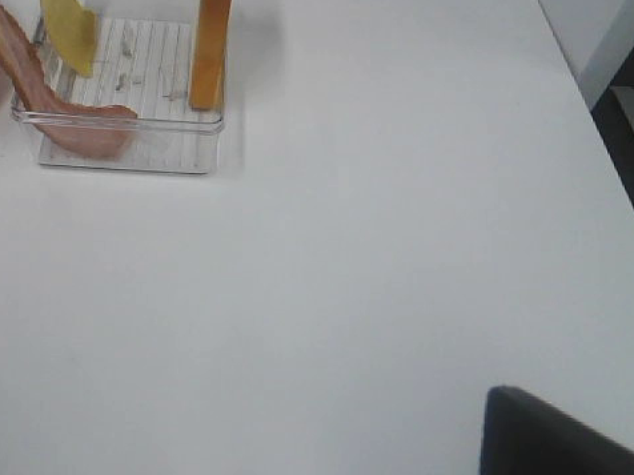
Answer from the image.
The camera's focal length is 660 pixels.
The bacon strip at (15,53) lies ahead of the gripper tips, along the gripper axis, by 33.2 cm.
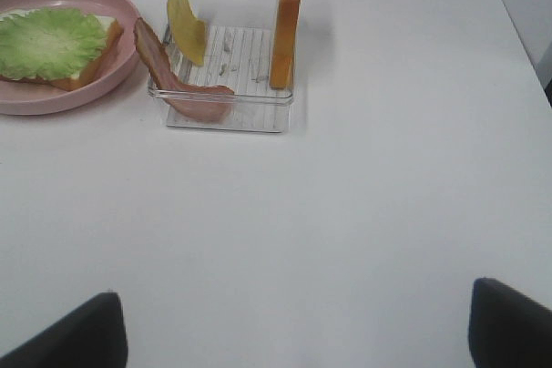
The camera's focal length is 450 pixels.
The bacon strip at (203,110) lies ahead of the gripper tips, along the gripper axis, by 33.8 cm.
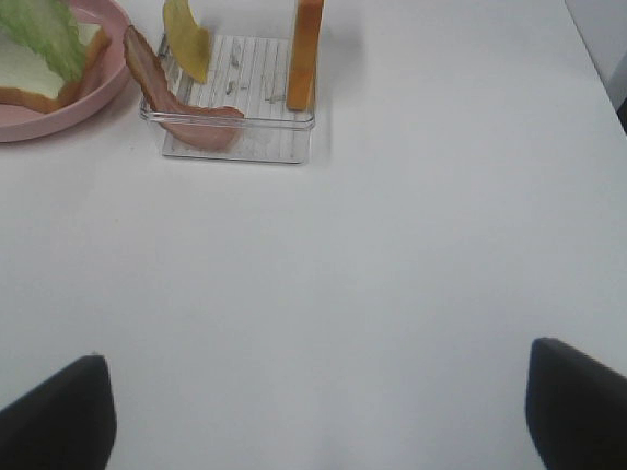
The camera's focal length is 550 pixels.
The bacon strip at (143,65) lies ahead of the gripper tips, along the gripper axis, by 33.2 cm.
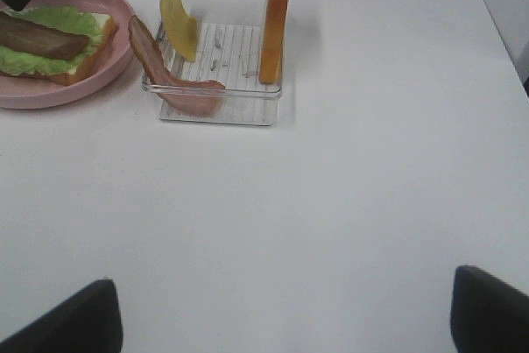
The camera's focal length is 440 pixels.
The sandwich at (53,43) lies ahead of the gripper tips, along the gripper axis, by 38.4 cm.
